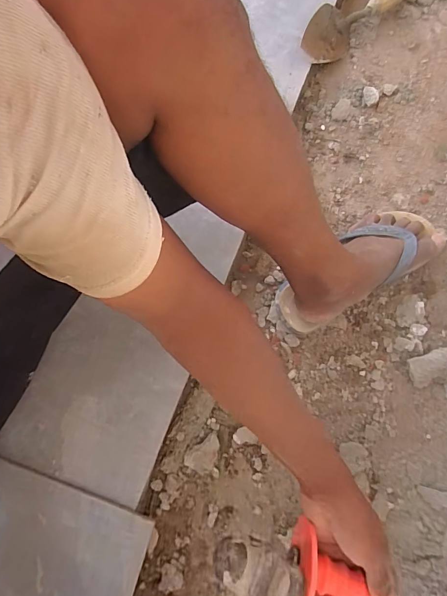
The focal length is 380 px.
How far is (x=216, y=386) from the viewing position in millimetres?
401

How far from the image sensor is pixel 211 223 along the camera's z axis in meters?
0.54

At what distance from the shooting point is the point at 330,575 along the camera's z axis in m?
0.46

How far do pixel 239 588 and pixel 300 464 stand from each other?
10.7 cm

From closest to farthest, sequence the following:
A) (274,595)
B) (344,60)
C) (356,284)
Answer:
(274,595)
(356,284)
(344,60)

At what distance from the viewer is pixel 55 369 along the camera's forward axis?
551 millimetres

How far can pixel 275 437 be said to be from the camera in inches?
16.41

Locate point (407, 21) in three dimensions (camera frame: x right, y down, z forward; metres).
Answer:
(0.337, -0.505, 0.567)

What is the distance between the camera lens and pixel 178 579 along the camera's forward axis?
1.821ft

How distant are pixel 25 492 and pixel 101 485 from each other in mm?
91

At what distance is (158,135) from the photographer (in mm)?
237

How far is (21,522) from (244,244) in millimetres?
438

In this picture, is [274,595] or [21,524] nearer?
[274,595]

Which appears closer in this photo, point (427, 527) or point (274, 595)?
point (274, 595)

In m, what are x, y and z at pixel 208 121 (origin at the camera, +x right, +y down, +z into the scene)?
(-0.010, -0.114, 0.220)

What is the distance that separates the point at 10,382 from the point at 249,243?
1.138 feet

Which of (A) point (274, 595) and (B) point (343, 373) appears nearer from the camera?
(A) point (274, 595)

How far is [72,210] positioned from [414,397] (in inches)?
19.94

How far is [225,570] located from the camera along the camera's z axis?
1.202 ft

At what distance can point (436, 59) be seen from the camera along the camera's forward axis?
0.56 meters

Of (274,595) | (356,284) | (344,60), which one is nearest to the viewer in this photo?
(274,595)

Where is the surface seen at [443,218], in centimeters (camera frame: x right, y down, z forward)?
(33.8, -12.7, 54.3)

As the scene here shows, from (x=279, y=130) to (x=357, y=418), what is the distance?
409 mm
